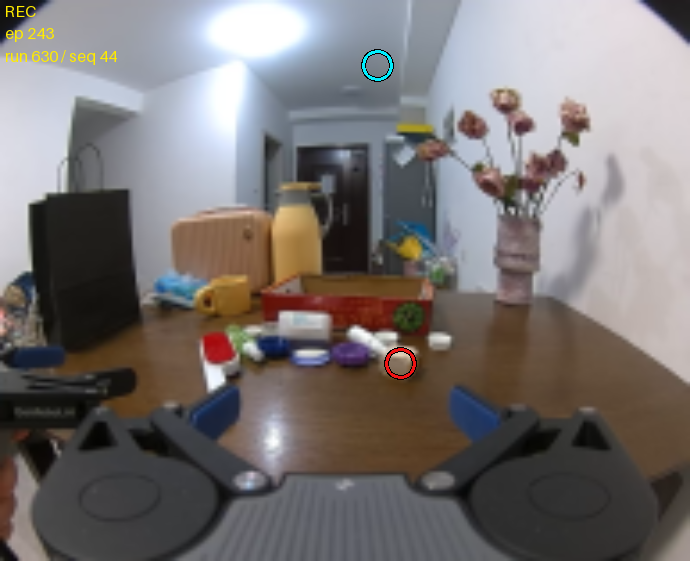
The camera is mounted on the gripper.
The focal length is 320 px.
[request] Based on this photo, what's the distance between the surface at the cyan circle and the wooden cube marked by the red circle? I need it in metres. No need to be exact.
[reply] approximately 3.6 m
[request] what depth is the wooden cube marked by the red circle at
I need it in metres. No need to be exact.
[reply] approximately 0.4 m
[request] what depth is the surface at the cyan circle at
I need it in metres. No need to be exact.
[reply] approximately 2.7 m
